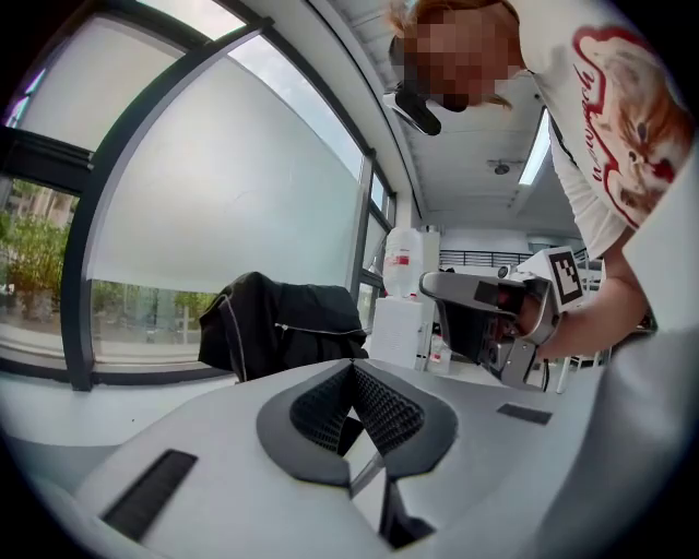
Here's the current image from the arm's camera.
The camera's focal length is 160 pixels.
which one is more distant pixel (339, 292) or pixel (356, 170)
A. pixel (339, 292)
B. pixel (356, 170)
B

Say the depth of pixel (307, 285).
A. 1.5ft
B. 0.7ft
A

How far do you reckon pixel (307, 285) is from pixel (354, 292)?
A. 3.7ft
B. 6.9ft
A

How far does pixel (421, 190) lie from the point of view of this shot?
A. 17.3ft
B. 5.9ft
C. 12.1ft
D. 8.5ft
D

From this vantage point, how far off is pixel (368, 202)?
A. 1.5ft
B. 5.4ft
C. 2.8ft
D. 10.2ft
B

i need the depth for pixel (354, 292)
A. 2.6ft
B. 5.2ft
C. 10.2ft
B

